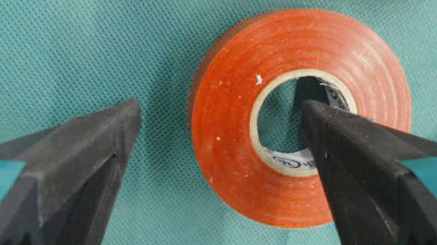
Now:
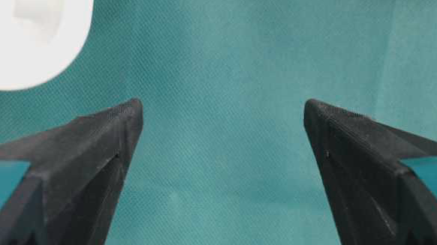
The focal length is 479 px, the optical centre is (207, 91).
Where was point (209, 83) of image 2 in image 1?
hidden
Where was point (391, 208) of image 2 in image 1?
on the gripper
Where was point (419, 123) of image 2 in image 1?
hidden
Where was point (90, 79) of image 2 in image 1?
out of view
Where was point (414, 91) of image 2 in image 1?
hidden
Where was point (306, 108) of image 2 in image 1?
moved
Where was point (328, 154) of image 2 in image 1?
on the gripper
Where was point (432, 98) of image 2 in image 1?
hidden
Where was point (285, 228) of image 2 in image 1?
out of view
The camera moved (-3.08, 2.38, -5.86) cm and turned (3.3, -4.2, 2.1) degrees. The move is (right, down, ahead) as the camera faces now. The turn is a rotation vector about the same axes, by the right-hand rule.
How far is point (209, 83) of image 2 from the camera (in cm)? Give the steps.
Match in image 1: hidden, so can't triangulate
Depth ≈ 22.4 cm
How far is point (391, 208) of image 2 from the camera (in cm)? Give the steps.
Match in image 1: it moves with the camera, so can't triangulate
Depth ≈ 10.4 cm
